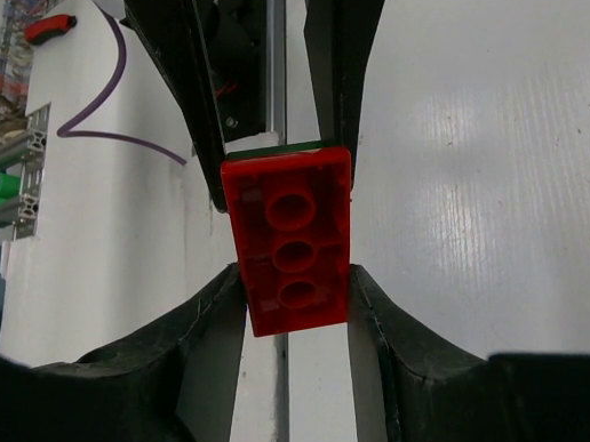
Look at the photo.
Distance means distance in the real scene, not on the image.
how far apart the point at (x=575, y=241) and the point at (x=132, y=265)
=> 499 mm
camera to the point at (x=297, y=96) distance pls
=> 465 mm
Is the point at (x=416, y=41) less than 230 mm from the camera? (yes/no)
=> no
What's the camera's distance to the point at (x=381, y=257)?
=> 373 mm
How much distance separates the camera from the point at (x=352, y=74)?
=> 119 mm
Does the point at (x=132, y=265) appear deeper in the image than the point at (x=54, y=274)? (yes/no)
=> no
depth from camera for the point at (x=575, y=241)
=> 291 mm
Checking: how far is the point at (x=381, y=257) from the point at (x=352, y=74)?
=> 270 mm
